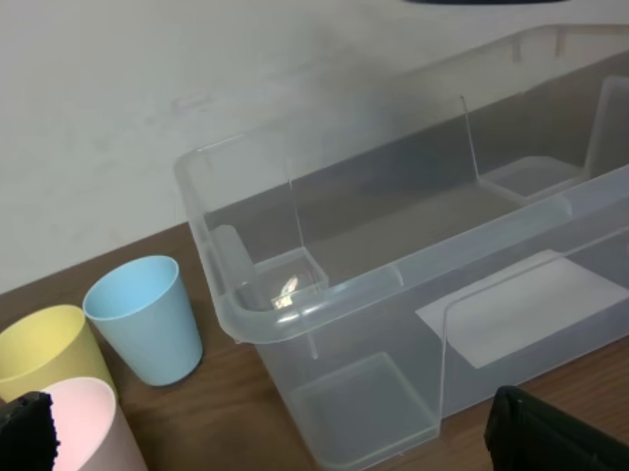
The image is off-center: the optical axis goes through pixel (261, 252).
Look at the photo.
Q1. From the gripper's fingertips, what is the position of the yellow cup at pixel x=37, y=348, in millimeters? Axes: x right, y down, z forward.
A1. -172, 40, 252

